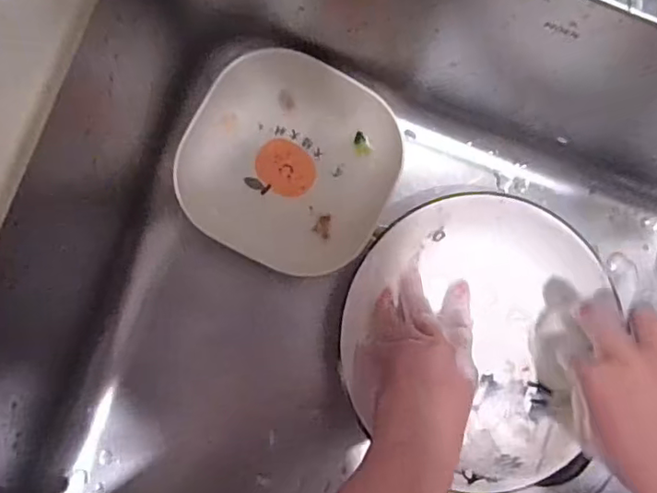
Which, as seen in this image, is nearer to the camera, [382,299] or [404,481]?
[404,481]

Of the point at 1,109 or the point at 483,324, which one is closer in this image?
the point at 1,109

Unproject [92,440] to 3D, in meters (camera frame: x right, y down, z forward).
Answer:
(-0.154, 0.127, 0.390)

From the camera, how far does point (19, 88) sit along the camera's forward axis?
8.81 inches

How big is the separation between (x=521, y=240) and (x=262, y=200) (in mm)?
192

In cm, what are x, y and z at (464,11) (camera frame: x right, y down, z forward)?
(10.7, -18.4, 46.2)

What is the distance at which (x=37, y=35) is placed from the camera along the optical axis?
0.22m

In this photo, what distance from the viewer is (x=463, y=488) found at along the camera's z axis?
1.311ft

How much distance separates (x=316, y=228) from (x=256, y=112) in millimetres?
93

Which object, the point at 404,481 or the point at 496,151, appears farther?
the point at 496,151

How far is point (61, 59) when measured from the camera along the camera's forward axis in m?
0.23

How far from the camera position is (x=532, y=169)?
0.45 m

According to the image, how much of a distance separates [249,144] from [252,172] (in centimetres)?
2.1

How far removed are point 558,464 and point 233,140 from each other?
317 millimetres

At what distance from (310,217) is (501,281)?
0.490 ft

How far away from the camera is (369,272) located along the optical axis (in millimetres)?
405

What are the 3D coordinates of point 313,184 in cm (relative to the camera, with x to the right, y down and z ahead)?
(-1.1, -4.5, 43.1)

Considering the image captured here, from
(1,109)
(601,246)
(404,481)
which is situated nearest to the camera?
(1,109)

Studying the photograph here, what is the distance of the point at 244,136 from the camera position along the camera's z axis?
42.5 centimetres

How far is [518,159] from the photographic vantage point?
44.3cm

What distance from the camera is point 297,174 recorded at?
429 millimetres

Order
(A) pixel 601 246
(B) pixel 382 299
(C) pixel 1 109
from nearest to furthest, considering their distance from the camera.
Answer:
(C) pixel 1 109, (B) pixel 382 299, (A) pixel 601 246

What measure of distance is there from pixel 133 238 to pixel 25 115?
0.18 m
